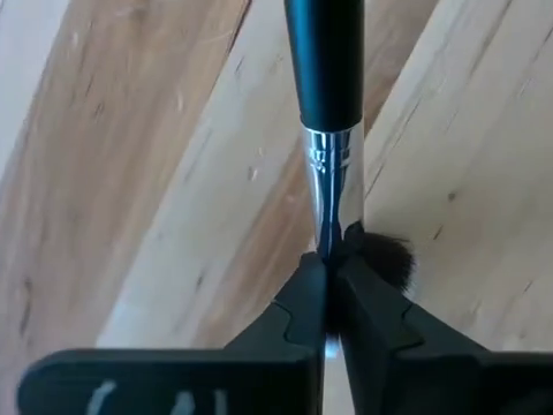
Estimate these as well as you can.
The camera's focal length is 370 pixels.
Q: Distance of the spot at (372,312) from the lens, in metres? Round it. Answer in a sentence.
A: Along the camera's viewing axis, the spot at (372,312) is 0.07 m out.
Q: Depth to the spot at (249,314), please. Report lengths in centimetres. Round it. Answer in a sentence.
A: The spot at (249,314) is at a depth of 9 cm.
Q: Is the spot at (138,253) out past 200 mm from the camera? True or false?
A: false
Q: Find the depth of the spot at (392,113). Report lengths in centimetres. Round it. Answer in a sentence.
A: In this image, the depth of the spot at (392,113) is roughly 8 cm.
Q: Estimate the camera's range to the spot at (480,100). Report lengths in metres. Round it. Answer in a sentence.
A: The z-distance from the camera to the spot at (480,100) is 0.07 m.
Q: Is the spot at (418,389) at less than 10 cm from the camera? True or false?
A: true
